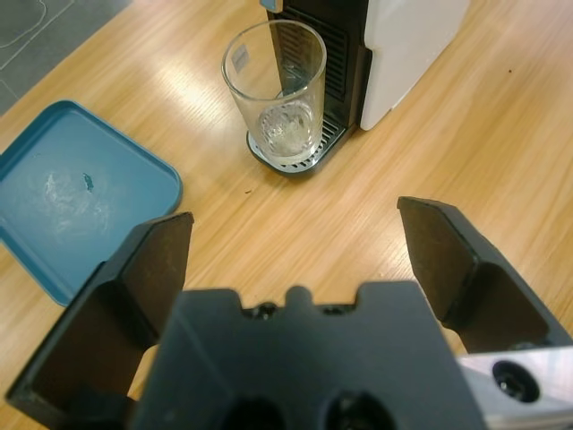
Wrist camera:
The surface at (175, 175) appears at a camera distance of 283 mm.
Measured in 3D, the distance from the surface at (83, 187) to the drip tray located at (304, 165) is 251 mm.
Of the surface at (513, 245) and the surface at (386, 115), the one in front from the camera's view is the surface at (513, 245).
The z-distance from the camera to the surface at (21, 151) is 322 mm.
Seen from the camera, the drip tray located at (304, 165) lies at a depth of 254 mm.
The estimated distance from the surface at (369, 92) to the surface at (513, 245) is 185 mm.
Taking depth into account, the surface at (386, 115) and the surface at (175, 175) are 236 mm apart.
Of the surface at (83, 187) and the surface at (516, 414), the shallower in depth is the surface at (516, 414).
